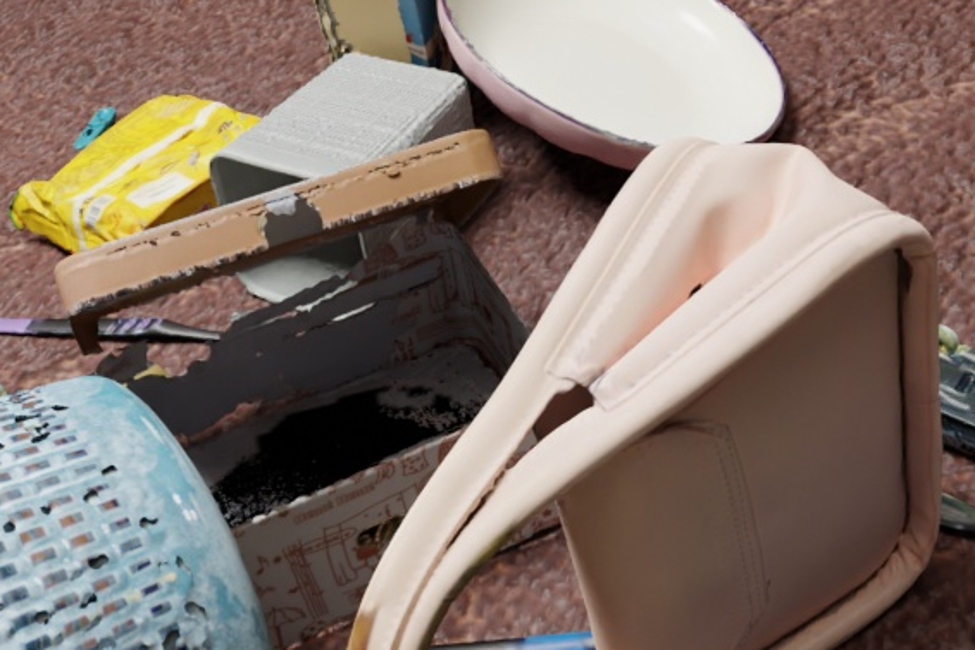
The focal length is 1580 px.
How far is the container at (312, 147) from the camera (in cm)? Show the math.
Edges: (238, 278), (469, 91)
Physical size ≈ 15.0 cm
Size in the image = √((469 − 238)² + (278 − 91)²) = 297 px
Distance = focal length × physical size ÷ size in the image = 1580 × 15.0 ÷ 297 = 79.8 cm
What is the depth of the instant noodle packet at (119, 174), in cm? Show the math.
Edges: (9, 206), (258, 121)
Physical size ≈ 14.4 cm
Size in the image = √((258 − 9)² + (206 − 121)²) = 263 px
Distance = focal length × physical size ÷ size in the image = 1580 × 14.4 ÷ 263 = 86.5 cm
